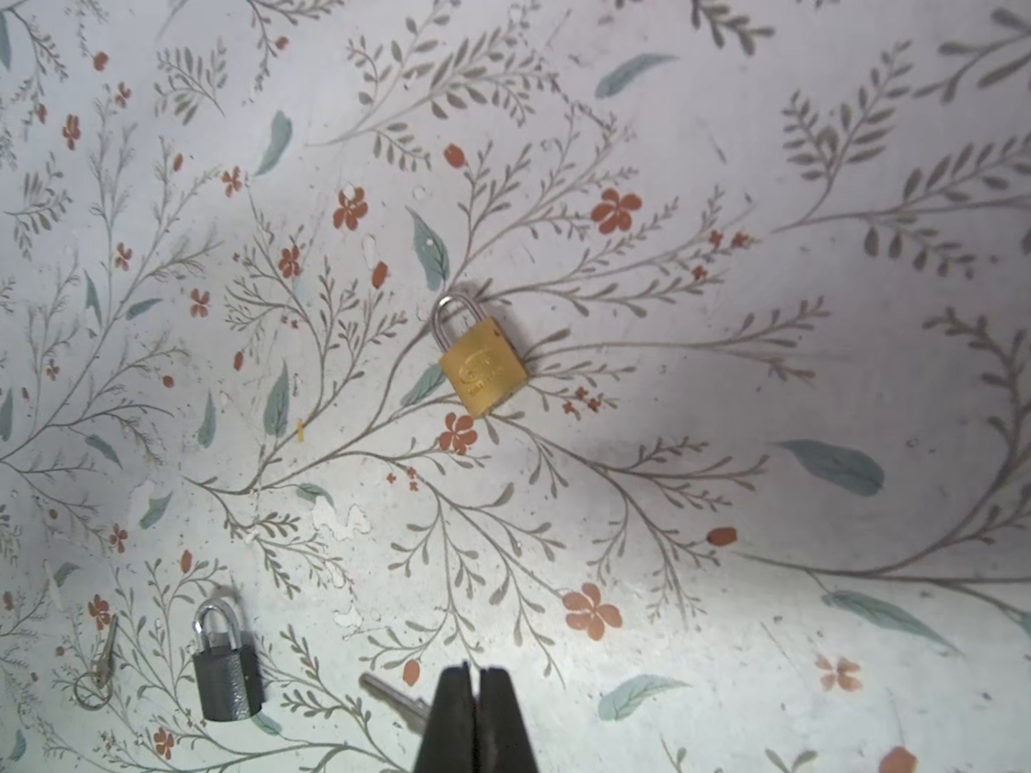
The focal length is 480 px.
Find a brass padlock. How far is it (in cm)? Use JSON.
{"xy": [484, 368], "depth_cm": 16.3}
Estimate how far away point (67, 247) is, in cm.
27.1
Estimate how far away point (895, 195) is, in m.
0.126
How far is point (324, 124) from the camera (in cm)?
19.8
